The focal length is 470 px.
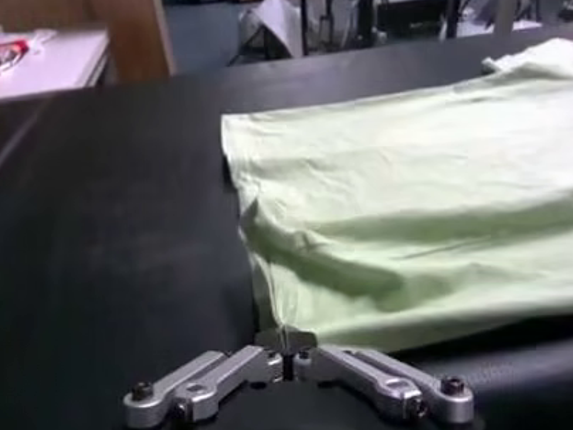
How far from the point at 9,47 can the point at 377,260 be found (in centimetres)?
86.1

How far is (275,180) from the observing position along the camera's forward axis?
381mm

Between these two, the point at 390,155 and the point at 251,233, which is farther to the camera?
the point at 390,155

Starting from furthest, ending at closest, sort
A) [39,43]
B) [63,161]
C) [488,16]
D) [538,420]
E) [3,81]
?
[488,16] > [39,43] > [3,81] > [63,161] > [538,420]

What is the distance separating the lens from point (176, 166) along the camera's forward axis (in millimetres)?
428

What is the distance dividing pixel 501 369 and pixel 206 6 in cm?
608.2

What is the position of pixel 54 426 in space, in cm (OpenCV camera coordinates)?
(-10.8, 9.8, 20.8)

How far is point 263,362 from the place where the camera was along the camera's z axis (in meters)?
0.200

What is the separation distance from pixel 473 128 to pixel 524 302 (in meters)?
0.221

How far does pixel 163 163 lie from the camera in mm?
436

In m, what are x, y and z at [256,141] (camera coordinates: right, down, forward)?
(-0.030, -0.071, 0.451)

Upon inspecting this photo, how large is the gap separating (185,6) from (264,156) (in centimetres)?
603.4

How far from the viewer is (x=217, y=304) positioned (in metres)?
0.271

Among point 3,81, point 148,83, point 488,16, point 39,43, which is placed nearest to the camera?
point 148,83

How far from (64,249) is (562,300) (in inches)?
12.62

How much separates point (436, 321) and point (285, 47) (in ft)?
10.313

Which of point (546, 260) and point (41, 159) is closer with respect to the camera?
point (546, 260)

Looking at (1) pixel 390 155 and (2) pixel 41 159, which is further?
(2) pixel 41 159

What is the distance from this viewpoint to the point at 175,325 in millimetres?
258

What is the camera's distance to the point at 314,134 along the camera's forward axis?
1.492 ft

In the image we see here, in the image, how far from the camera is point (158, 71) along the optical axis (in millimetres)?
1116

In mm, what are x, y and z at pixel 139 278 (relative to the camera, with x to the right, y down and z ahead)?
(-95, 41, 295)

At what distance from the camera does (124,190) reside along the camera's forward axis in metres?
0.397
